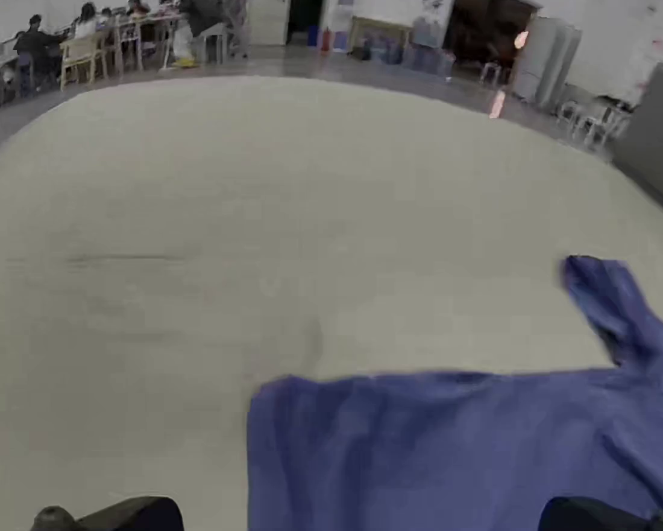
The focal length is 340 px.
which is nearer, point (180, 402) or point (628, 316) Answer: Point (180, 402)
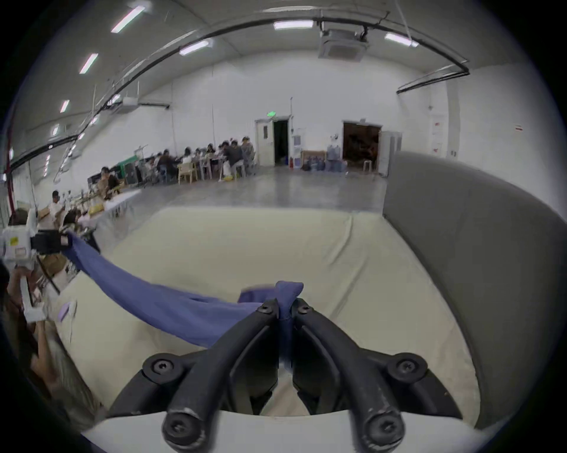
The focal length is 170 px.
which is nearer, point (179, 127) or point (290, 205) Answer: Point (290, 205)
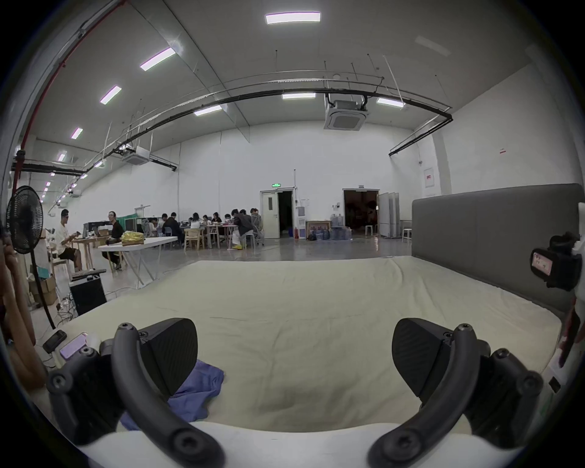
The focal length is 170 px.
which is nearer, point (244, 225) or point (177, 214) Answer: Point (244, 225)
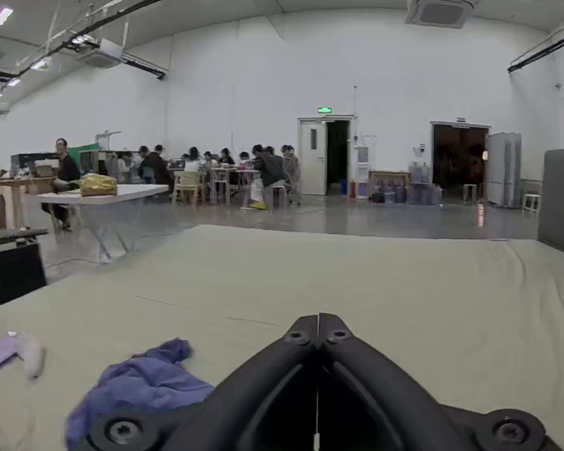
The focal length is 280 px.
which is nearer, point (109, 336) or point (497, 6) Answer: Point (109, 336)
